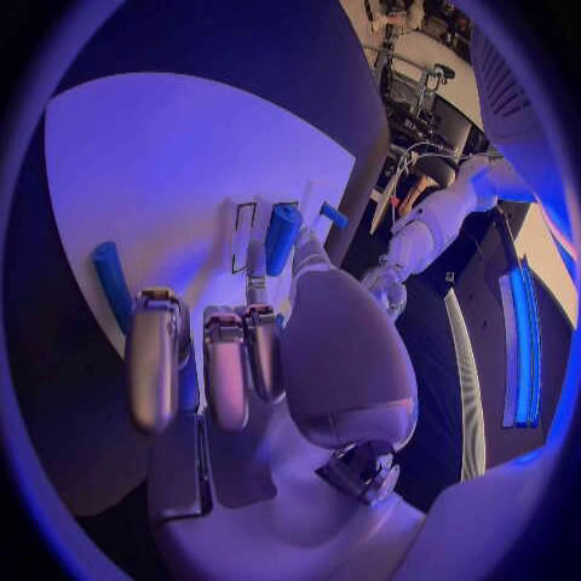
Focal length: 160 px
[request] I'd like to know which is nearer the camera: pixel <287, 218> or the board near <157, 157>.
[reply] The board near <157, 157> is closer.
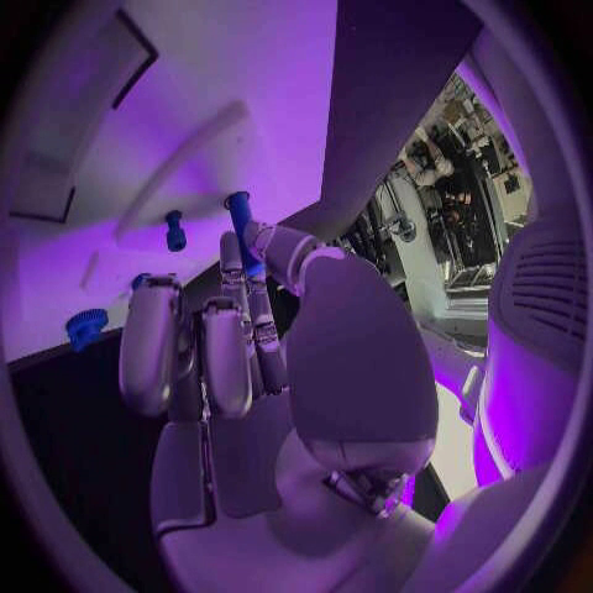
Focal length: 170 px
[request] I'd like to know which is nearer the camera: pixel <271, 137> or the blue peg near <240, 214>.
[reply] Pixel <271, 137> is closer.
